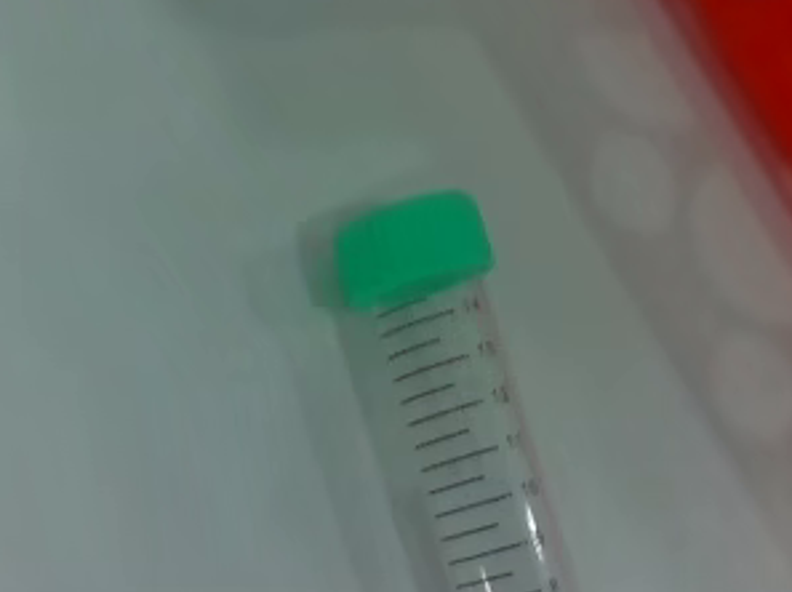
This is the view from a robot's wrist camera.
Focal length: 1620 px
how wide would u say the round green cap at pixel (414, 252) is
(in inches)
0.5 inches

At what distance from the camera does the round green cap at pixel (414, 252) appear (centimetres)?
20.8 centimetres

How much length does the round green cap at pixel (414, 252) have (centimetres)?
2.0 centimetres

